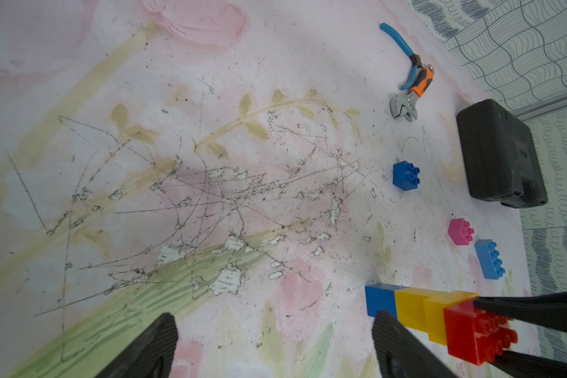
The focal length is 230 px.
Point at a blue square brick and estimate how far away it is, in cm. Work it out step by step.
Pixel: (406, 180)
Edge pixels: (406, 161), (406, 190)
Apparent size = 190 - 161 = 29 px
Real size ≈ 4.1 cm
Depth = focal length · real size / apparent size = 230 · 4.1 / 29 = 32.5 cm
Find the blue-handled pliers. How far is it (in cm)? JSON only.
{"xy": [386, 27], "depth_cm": 40.8}
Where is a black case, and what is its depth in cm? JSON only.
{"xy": [498, 149], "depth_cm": 43.6}
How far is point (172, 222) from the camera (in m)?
0.185
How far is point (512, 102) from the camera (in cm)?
69.9
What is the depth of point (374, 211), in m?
0.312
